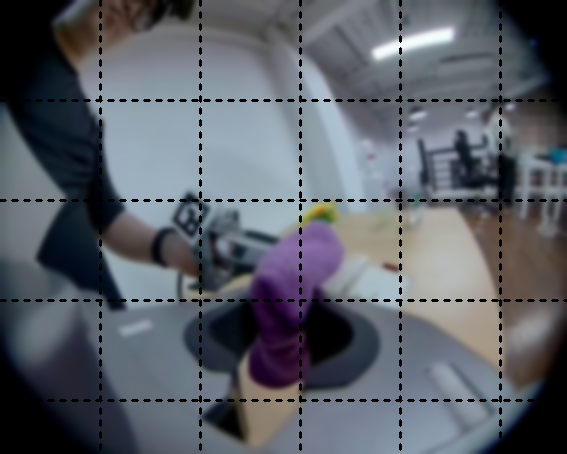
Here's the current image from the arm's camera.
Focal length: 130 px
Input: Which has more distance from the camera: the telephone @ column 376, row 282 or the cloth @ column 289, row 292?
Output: The telephone.
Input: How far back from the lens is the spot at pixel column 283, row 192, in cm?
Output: 101.4 centimetres.
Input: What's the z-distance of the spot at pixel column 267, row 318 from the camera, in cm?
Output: 8.2 centimetres.
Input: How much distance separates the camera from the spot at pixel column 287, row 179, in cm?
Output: 104.5 centimetres.
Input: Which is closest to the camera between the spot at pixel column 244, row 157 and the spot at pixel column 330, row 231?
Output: The spot at pixel column 330, row 231.
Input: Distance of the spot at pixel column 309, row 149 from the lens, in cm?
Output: 116.6 centimetres.
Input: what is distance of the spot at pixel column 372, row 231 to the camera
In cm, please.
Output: 53.2 centimetres.
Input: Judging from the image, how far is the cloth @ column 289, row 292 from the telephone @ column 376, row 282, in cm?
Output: 26.8 centimetres.
